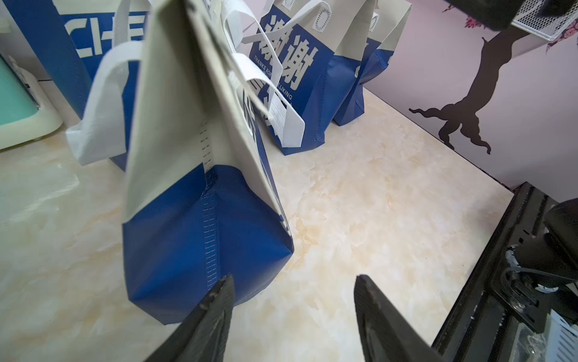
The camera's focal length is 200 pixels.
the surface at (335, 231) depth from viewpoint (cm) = 32.0
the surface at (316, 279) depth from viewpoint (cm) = 26.8
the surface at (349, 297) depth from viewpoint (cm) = 26.2
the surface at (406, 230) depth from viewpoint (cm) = 35.0
